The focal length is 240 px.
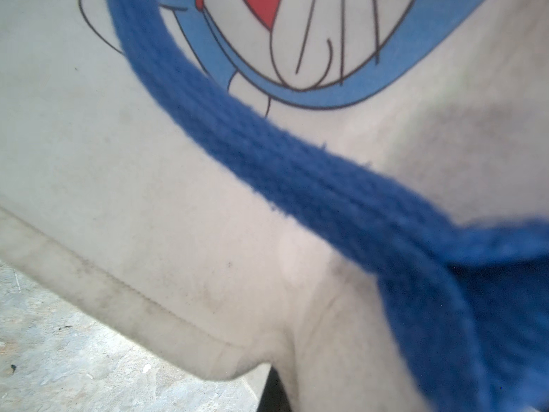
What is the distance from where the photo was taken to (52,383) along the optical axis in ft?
0.723

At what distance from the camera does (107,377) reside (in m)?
0.237

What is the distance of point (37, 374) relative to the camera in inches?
8.50

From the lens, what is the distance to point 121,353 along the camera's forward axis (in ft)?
0.790

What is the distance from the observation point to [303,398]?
0.293 ft

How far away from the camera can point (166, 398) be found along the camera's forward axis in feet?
0.856

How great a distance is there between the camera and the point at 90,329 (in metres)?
0.229

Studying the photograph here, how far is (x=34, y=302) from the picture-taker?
0.211 meters

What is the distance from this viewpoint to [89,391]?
9.13 inches
